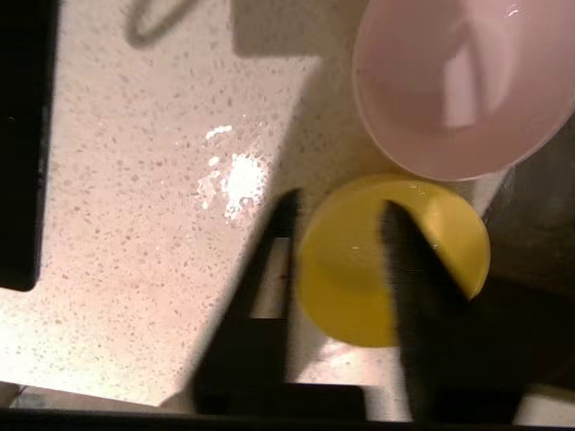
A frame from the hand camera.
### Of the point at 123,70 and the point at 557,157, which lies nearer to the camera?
The point at 123,70.

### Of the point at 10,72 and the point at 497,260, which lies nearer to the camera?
The point at 10,72.

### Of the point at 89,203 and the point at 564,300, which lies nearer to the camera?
The point at 89,203.

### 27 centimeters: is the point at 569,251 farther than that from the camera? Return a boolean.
True

